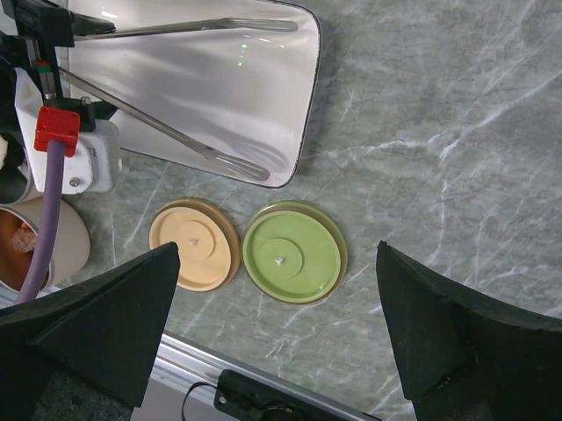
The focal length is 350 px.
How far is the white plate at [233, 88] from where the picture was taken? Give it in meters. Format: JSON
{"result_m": 0.323}
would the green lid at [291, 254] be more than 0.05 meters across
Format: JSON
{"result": true}
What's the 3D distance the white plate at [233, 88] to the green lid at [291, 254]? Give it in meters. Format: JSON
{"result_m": 0.175}
